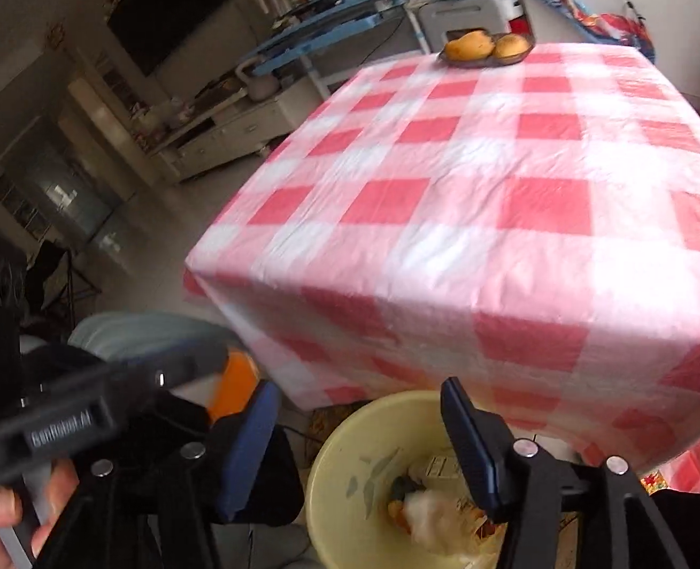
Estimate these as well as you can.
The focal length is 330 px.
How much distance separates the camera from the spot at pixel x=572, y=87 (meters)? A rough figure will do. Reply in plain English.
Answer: In camera coordinates, the spot at pixel x=572, y=87 has a depth of 0.2 m.
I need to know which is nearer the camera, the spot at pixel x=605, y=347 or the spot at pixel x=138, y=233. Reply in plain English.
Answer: Looking at the spot at pixel x=605, y=347 and the spot at pixel x=138, y=233, the camera sits closer to the spot at pixel x=605, y=347.
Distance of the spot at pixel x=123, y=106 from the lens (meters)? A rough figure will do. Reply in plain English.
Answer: The depth of the spot at pixel x=123, y=106 is 2.4 m.
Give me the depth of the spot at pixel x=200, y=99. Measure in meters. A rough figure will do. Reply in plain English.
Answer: From the look of it, the spot at pixel x=200, y=99 is 1.7 m from the camera.
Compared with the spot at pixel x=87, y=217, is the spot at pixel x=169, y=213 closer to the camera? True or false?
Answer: True
